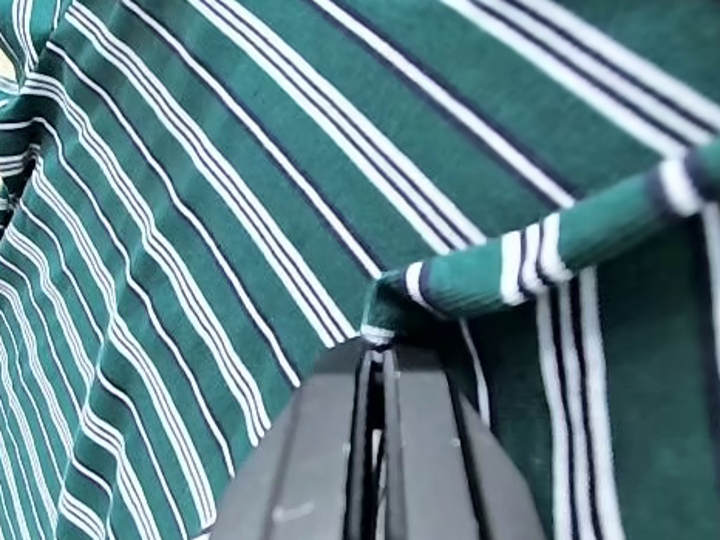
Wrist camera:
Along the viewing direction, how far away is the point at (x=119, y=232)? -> 195 millimetres
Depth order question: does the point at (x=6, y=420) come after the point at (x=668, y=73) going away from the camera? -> Yes
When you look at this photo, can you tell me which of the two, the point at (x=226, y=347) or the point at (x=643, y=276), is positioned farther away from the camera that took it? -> The point at (x=226, y=347)
